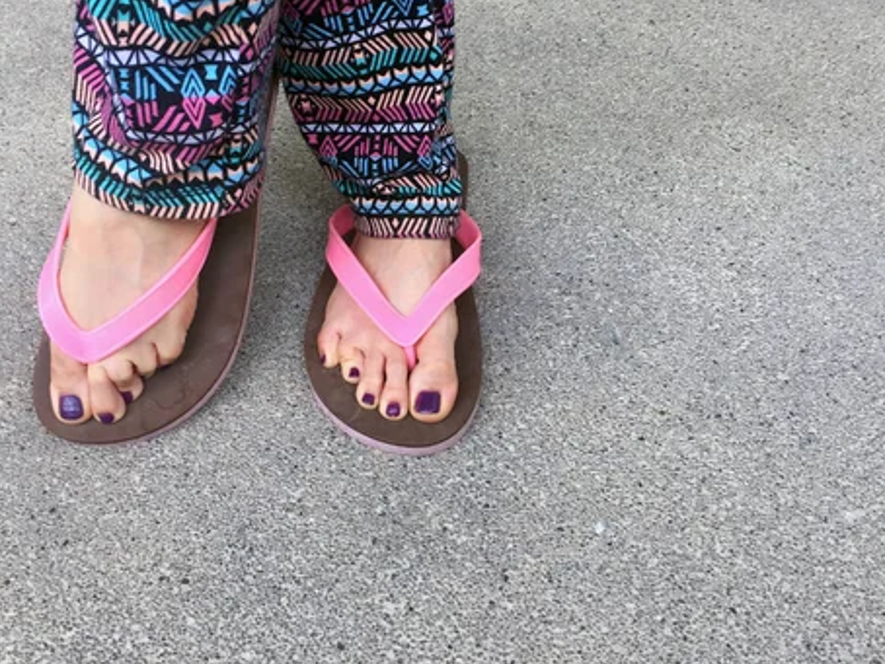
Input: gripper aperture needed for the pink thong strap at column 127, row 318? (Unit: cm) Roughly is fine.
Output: I'd put it at 10 cm.
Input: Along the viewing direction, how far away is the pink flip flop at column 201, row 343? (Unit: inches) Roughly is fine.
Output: 37 in, roughly.
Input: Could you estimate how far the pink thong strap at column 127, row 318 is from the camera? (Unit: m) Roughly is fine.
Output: 0.91 m from the camera.
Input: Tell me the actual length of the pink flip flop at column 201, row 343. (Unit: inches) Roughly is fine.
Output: Roughly 10 in.
